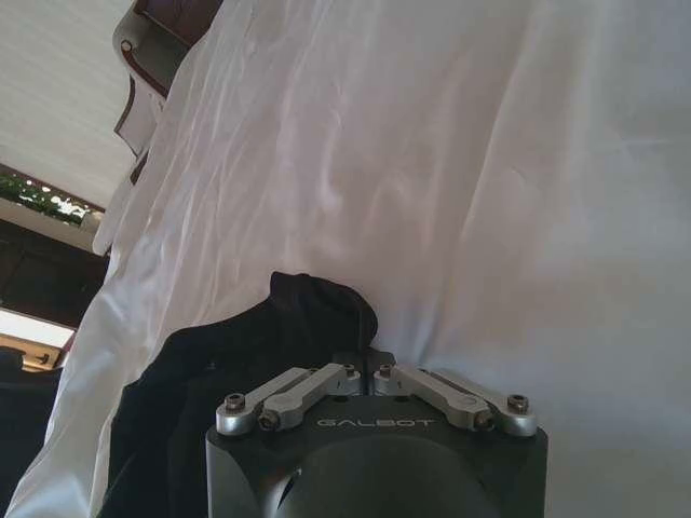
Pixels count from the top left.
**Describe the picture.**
A robot gripper labelled GALBOT is at a piece of black fabric lying on a wrinkled white sheet, with furniture visible in the background at the left.

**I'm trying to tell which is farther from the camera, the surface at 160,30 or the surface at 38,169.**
the surface at 38,169

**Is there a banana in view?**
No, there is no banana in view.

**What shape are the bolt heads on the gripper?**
The bolt heads are round.

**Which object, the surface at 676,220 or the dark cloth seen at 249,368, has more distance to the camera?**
the dark cloth seen at 249,368

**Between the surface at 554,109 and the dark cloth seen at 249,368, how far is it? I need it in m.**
0.23 m

